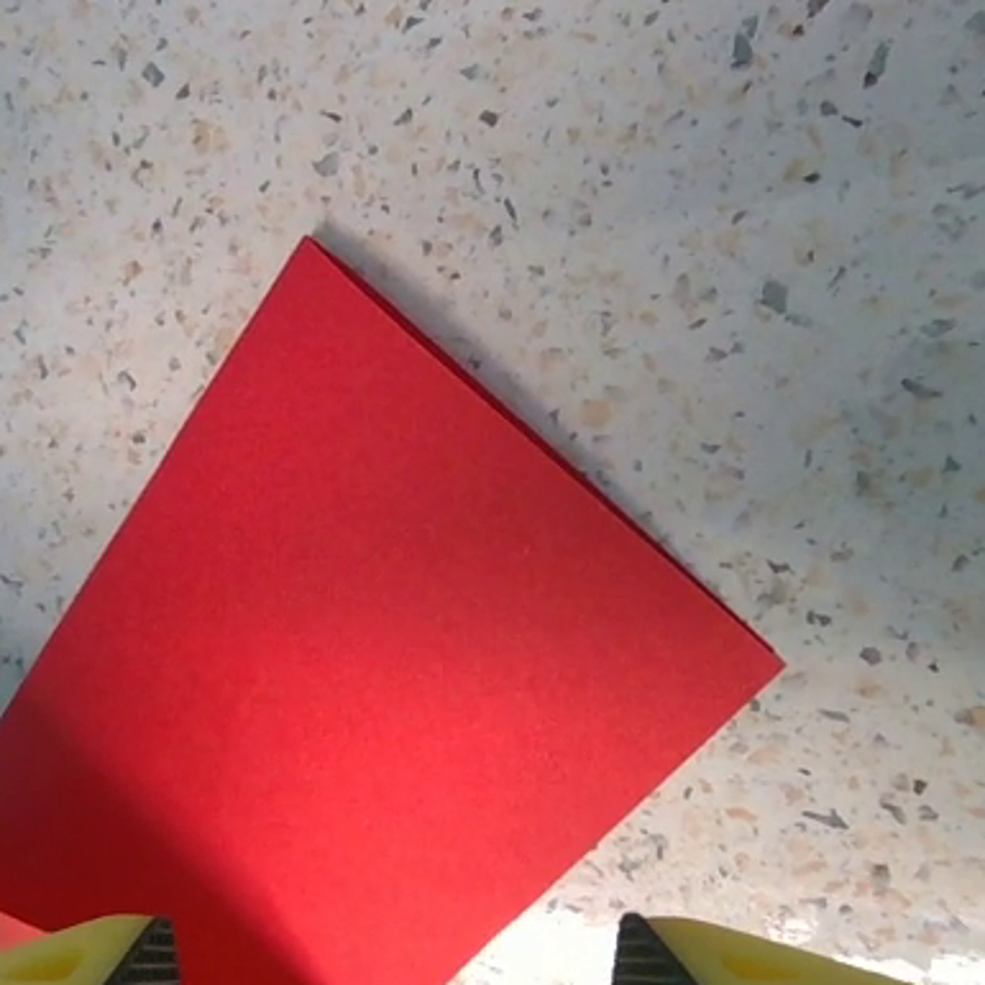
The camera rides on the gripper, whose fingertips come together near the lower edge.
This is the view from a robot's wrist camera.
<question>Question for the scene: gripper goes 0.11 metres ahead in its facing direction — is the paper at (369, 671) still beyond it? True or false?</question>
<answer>false</answer>
